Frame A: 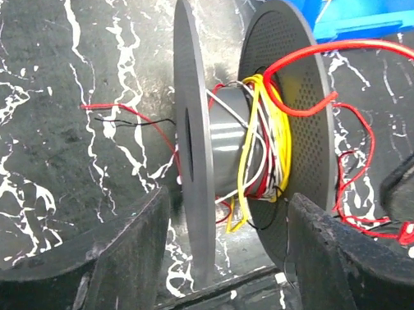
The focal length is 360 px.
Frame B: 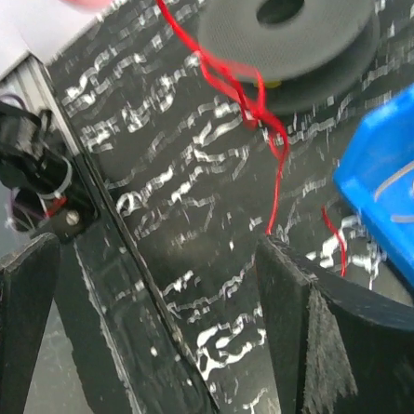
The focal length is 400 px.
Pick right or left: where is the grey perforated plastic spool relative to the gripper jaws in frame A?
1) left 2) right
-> 2)
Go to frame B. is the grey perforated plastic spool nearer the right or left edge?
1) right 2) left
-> 1)
